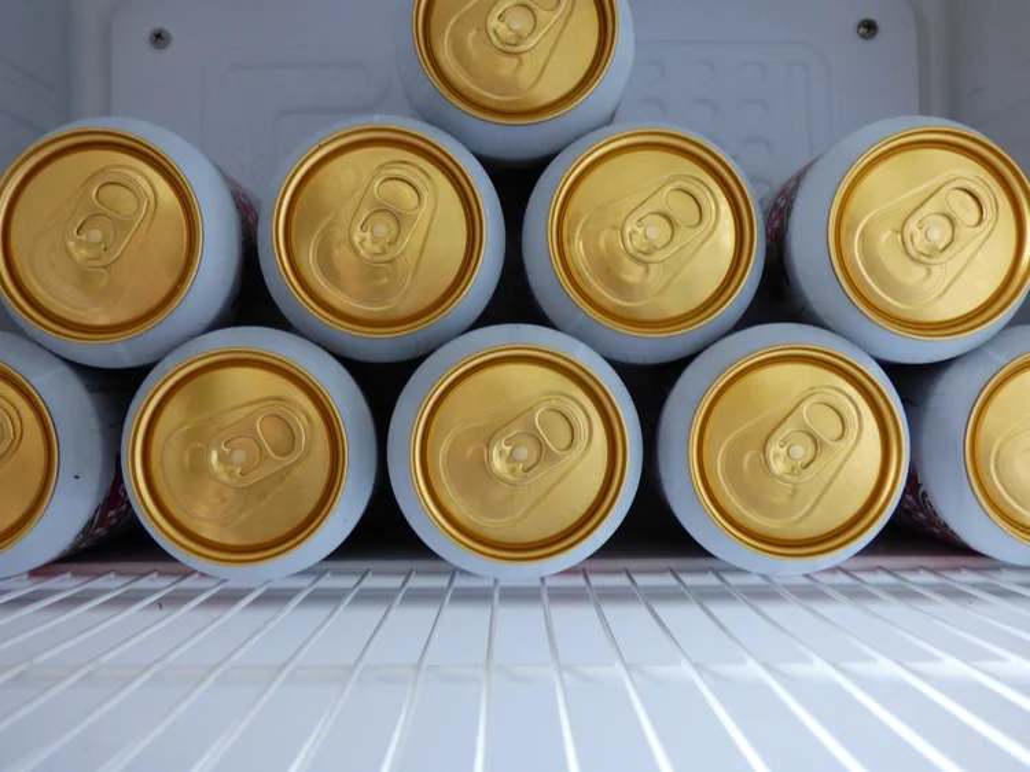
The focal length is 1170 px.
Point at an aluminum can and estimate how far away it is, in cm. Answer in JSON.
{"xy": [514, 451], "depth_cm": 28.8}
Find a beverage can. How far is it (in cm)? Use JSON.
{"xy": [249, 453], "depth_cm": 29.4}
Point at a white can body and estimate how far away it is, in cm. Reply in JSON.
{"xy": [353, 437], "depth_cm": 29.8}
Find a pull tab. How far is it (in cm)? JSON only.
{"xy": [389, 212], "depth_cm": 29.8}
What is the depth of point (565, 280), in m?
0.299
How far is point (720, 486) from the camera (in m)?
0.297
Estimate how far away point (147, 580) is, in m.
0.327
